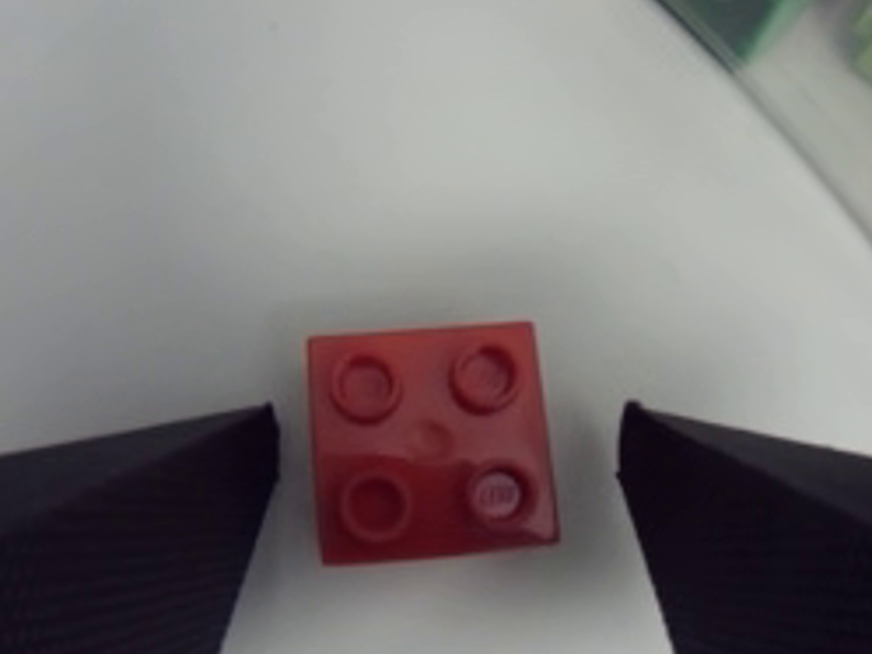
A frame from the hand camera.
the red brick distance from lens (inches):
4.0
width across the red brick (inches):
1.3
